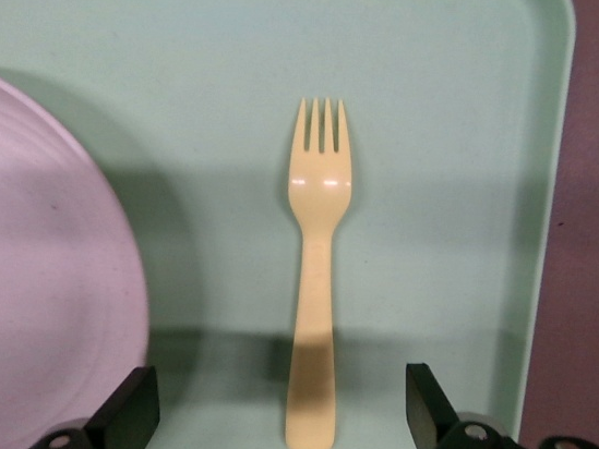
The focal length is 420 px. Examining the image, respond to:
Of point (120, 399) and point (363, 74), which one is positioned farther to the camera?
point (363, 74)

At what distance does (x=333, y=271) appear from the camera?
0.606ft

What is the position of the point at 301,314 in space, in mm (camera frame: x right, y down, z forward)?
(1, 39, 183)

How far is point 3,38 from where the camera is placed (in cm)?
17.4

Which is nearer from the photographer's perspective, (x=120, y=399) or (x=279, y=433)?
(x=120, y=399)

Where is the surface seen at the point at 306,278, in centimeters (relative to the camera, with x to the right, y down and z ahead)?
(0.3, 2.3, 18.1)

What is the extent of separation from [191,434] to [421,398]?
117mm

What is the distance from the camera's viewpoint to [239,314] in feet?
0.614

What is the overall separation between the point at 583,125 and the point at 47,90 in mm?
230

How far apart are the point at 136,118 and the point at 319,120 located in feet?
0.250

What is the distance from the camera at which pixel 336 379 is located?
191 millimetres

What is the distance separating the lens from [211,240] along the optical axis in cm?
18.3

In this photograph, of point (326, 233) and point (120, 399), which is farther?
point (326, 233)

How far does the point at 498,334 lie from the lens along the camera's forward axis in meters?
0.188

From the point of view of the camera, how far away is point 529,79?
175 mm

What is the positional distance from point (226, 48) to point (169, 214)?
7.3 cm

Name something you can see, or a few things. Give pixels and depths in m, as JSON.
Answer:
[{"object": "fork", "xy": [318, 283], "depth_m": 0.181}]

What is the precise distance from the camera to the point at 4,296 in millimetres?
181
